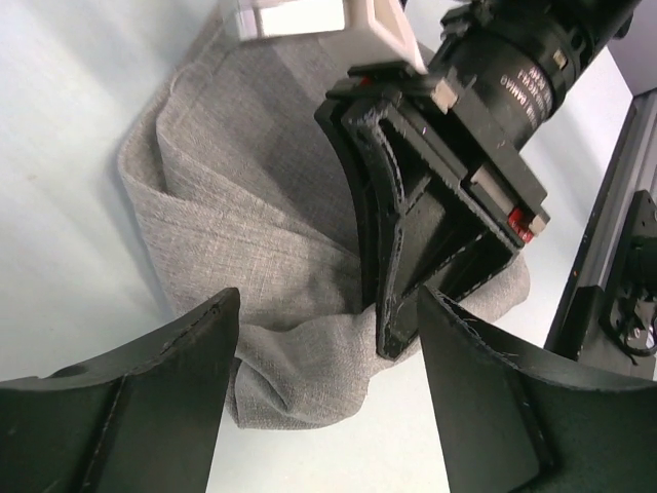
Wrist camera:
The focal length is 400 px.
How far from the camera would you say the point at (303, 96) is, in centimetres? Digits only.
22.1
How far from the camera would you say the point at (273, 361) is, in centimetres? Digits only.
16.3
How far from the camera would you say the point at (546, 478) is, in centimetres? Digits only.
6.6
How far from the camera would you say the point at (331, 437) is, in centimetres? Digits only.
19.7
How far from the camera would you say the point at (567, 372) is, in centimetres? Digits only.
7.0
How far from the camera would you say the point at (124, 210) is, in centimetres? Digits only.
16.5
